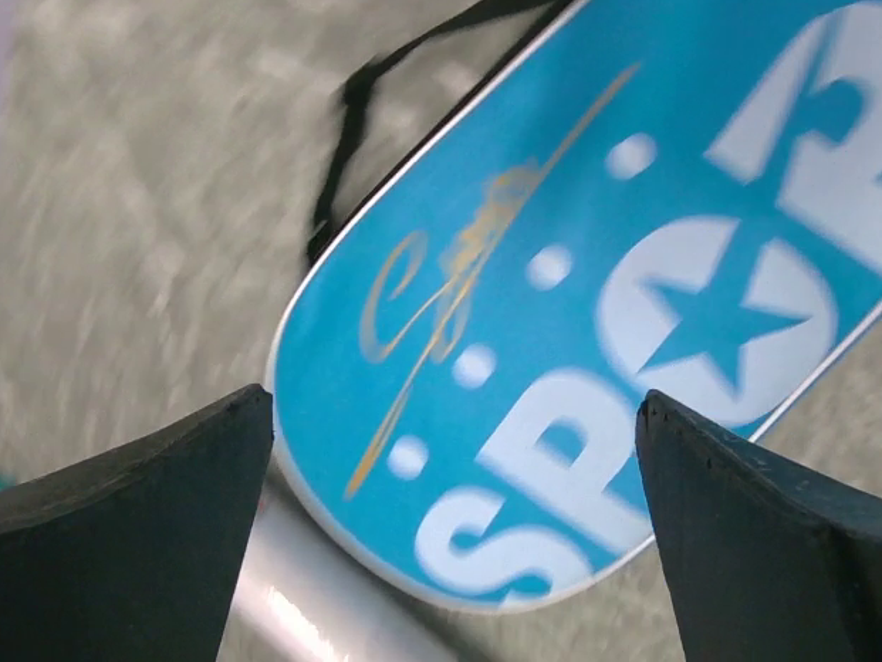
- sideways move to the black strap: 0.006 m to the right
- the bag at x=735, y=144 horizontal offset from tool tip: 0.112 m to the right
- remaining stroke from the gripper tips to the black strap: 0.224 m
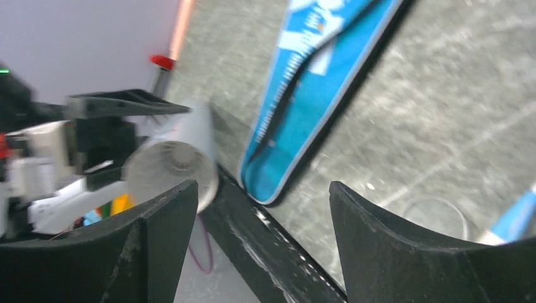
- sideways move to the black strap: 0.016 m to the right
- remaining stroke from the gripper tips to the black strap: 0.239 m
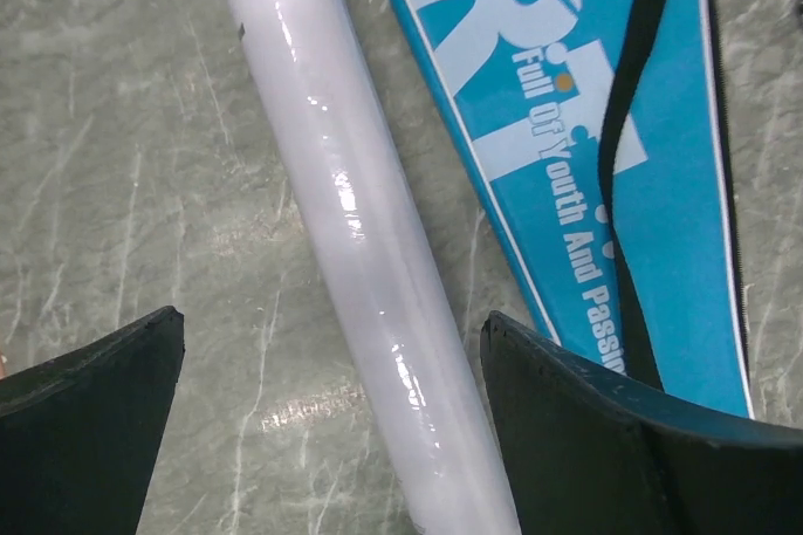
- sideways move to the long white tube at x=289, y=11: 0.029 m to the left
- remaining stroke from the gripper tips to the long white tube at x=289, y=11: 0.193 m
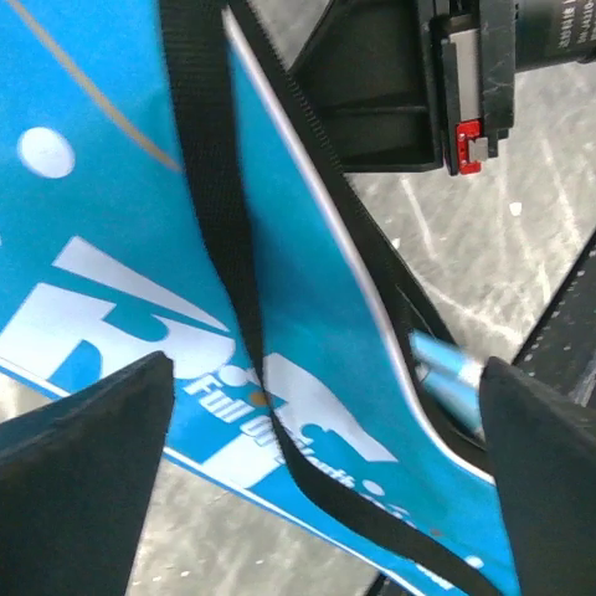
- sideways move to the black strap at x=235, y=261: 0.031 m to the left
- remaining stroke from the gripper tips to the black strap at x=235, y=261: 0.038 m
